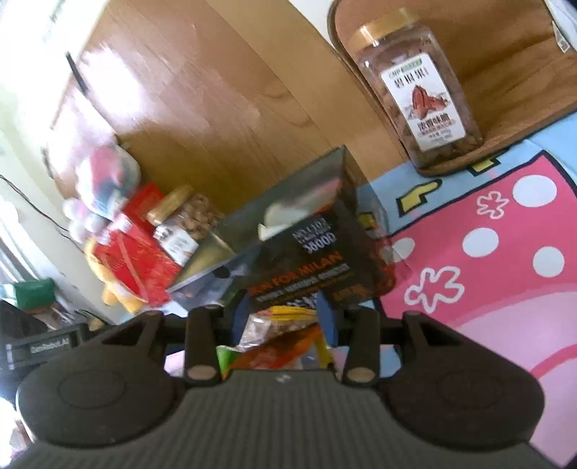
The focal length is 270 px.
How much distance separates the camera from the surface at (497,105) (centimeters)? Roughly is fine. 23 cm.
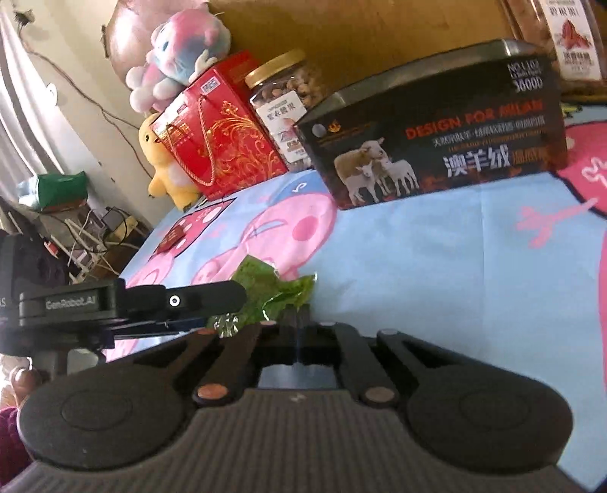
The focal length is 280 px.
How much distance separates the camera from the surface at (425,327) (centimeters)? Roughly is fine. 12 cm.
